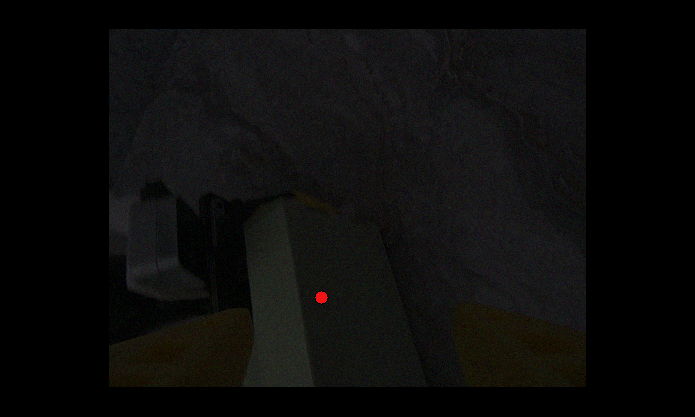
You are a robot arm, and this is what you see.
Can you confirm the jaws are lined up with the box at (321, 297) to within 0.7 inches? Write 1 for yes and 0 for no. 0
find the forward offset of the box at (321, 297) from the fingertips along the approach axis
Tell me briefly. 2 inches more.
